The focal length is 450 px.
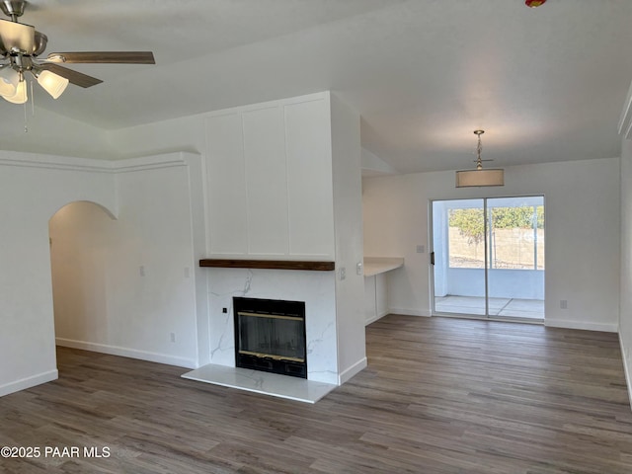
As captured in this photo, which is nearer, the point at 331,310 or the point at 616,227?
the point at 331,310

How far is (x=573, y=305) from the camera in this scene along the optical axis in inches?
252

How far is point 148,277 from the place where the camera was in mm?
5387

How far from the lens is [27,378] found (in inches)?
182

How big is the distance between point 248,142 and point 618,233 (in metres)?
5.05

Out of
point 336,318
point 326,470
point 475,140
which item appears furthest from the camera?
point 475,140

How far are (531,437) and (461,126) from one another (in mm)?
3237

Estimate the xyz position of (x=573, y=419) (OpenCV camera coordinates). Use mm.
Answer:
(2053, 1454, 3582)

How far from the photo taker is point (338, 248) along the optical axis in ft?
14.6

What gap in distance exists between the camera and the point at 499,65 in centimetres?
362

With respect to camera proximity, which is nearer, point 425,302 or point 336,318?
point 336,318

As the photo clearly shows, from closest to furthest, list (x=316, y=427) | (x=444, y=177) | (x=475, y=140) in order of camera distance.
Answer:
(x=316, y=427) < (x=475, y=140) < (x=444, y=177)

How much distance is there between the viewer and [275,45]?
365cm

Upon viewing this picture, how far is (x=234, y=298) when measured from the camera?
16.6ft

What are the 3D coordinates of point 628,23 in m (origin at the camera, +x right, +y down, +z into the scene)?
(2.08, -1.42, 2.99)

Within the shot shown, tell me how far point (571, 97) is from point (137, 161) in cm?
461

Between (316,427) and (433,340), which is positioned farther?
(433,340)

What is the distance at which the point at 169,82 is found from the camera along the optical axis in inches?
175

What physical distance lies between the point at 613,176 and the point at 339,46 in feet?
15.3

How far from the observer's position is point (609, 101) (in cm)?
419

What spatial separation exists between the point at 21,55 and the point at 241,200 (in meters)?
2.59

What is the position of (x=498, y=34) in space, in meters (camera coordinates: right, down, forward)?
(1.30, -1.45, 3.20)

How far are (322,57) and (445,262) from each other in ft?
15.3
